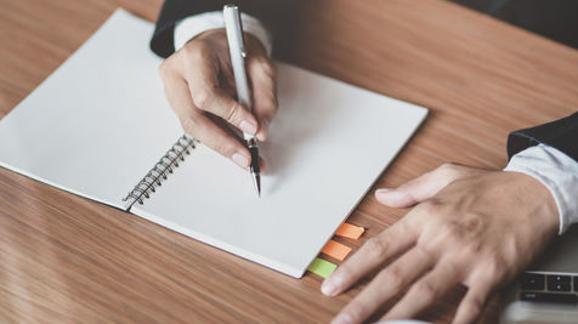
Does the blank white page seen at (294, 177) stretch wider than 20 cm? Return JSON. Answer: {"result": false}
How far away does the pen seen at (242, 81) sit from the point where this was shot, in cm? Return JSON. Answer: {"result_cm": 67.4}
What distance separates the spiral binding wire seen at (160, 170) from the white dress shirt cuff seen at (560, 182), in cm? Return JSON. Answer: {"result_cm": 27.5}
Measure the blank white page seen at (294, 177) to the pen seen at (242, 81), straight line. Give it in cm. Return JSON. Answer: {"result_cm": 7.9}
How long is the pen seen at (242, 81) from one end to the other, in cm? Return JSON. Answer: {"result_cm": 13.5}
